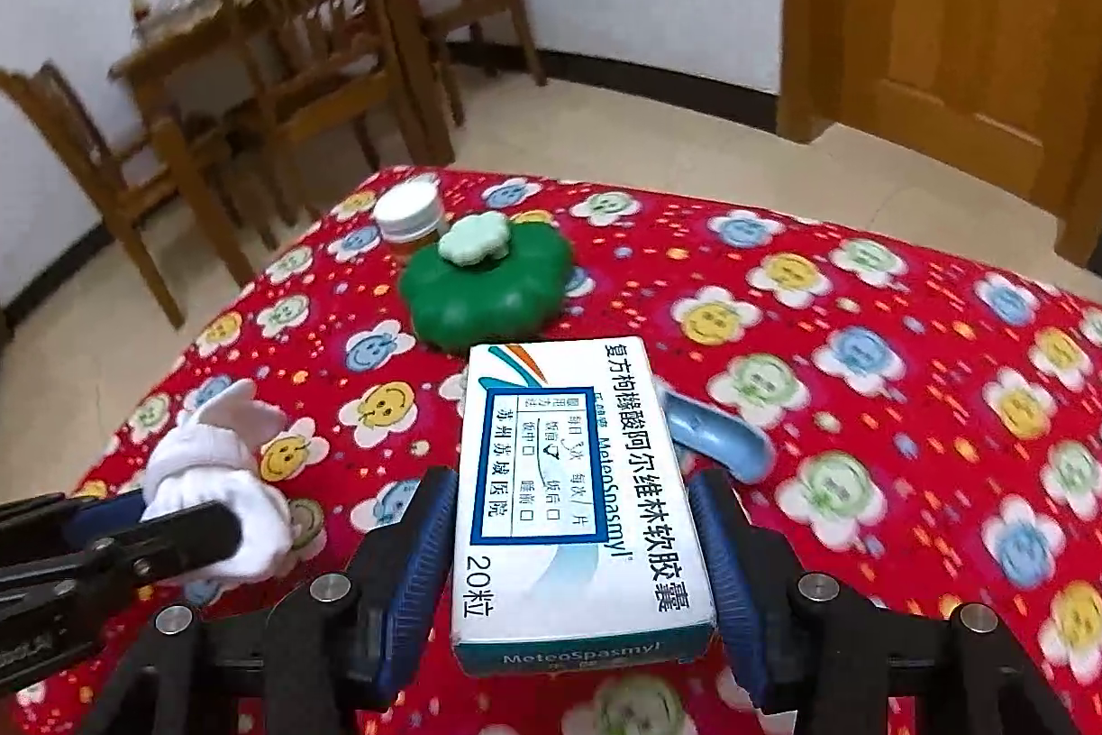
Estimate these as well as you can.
breadth of the box (inches) ... 1.8
nearer of the box and the white glove ... box
